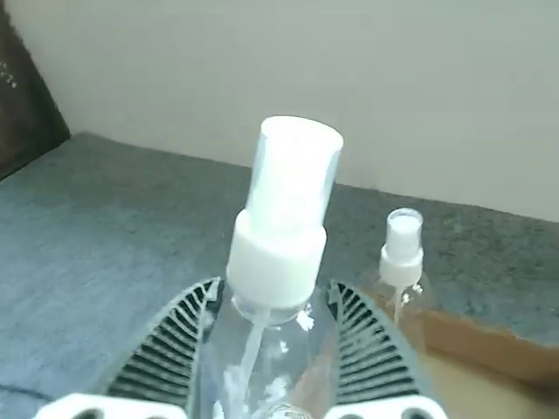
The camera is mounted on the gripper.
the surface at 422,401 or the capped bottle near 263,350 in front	The surface at 422,401.
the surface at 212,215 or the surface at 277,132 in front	The surface at 277,132.
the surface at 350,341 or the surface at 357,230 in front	The surface at 350,341.
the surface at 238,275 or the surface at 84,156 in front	The surface at 238,275.
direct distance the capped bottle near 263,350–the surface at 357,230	298 mm.
